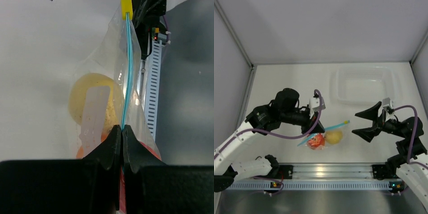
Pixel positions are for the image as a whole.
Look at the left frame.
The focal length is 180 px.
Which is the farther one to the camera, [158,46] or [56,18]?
[158,46]

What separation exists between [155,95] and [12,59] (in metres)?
0.369

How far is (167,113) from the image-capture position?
19.06 inches

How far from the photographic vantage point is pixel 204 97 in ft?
1.709

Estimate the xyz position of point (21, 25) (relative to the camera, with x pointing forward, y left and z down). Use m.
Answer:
(0.439, 0.206, -0.198)

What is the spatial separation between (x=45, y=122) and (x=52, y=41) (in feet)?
0.668

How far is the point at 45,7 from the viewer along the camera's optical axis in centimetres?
46.1

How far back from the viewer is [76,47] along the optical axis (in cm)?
46.0

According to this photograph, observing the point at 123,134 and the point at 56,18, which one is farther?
the point at 56,18

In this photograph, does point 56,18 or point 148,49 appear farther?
point 148,49

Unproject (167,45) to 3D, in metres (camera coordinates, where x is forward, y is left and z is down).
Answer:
(0.527, -0.187, -0.189)

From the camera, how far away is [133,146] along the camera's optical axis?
0.312ft

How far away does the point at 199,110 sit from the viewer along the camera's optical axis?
20.00 inches

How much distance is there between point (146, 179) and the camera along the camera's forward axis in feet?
0.107

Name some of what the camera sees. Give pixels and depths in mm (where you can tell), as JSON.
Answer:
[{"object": "light blue zip strip", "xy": [130, 66]}, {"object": "yellow slider", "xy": [127, 8], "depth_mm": 120}]

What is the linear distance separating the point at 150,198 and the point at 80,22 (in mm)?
514

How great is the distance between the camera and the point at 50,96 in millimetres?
424

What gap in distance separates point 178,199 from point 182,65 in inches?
22.16
